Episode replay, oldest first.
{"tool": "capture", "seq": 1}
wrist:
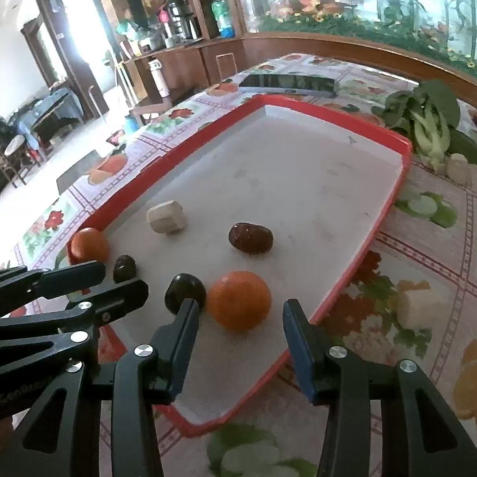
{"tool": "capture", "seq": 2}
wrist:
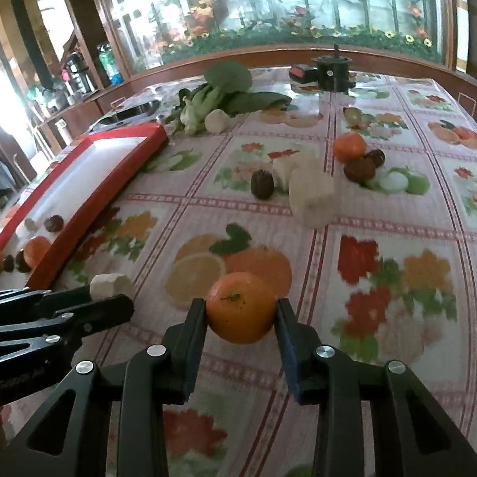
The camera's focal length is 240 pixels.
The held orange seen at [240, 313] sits 103 millimeters from the camera.
